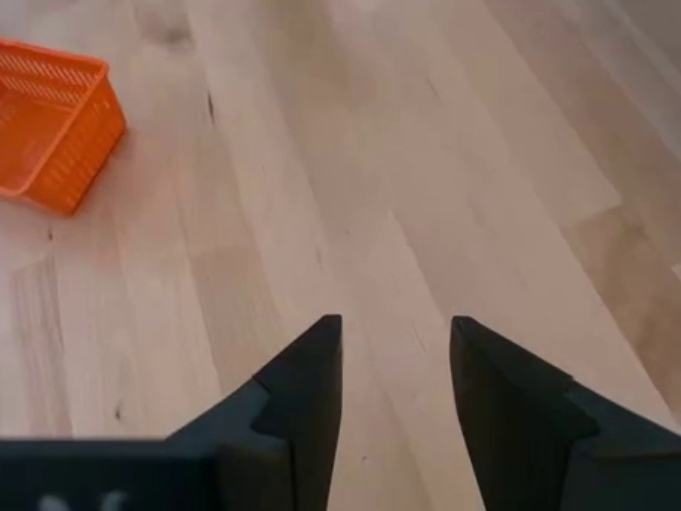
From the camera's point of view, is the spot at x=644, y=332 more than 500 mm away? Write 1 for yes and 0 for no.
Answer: 0
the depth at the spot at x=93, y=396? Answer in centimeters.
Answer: Its depth is about 30.7 cm.
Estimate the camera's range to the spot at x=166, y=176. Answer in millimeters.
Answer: It's about 367 mm away.
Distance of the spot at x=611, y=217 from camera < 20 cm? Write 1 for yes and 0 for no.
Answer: 0
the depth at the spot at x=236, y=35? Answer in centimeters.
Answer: About 41.9 cm.
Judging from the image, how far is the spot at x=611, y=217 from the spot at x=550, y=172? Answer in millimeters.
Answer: They're about 48 mm apart.
